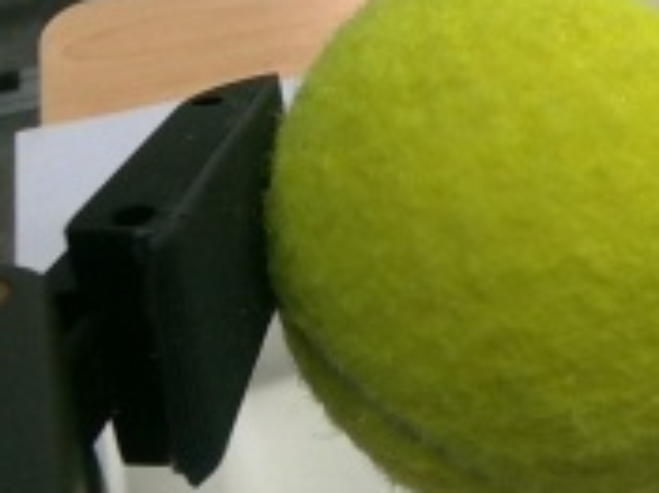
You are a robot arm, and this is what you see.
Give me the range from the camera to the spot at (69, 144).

roughly 343 mm

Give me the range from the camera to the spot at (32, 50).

roughly 1437 mm

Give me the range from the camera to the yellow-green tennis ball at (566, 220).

roughly 72 mm

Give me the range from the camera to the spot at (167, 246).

roughly 80 mm

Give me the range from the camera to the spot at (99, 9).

roughly 422 mm

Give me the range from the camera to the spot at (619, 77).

roughly 71 mm

